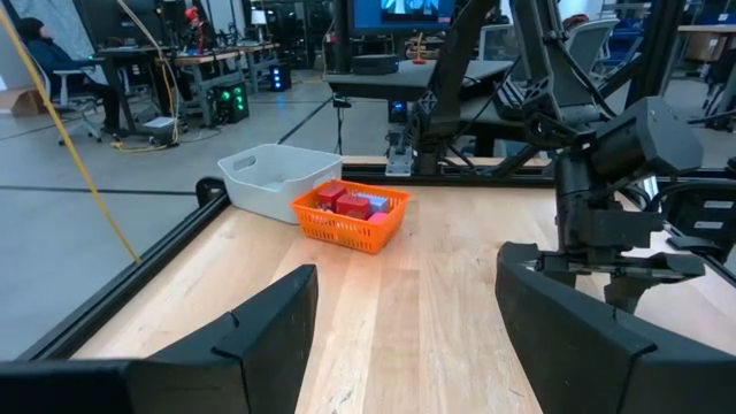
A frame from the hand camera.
Input: Find the real distance, not the image one, between the surface at [235, 29] and the surface at [22, 119].
Output: 3.10 m
Input: Distance of the surface at [22, 119] from the lens?
Output: 4.91 m
Input: I'd like the distance from the camera to the surface at [144, 346].
Output: 0.38 m
Input: In the actual world, the surface at [98, 93] is how far from the surface at [71, 238]?
Output: 2.07 m
Input: From where this photo was taken, how far away is the surface at [71, 238]?
Output: 2.26 m
Input: nearer the camera? the surface at [235, 29] or the surface at [163, 21]
Output: The surface at [163, 21]
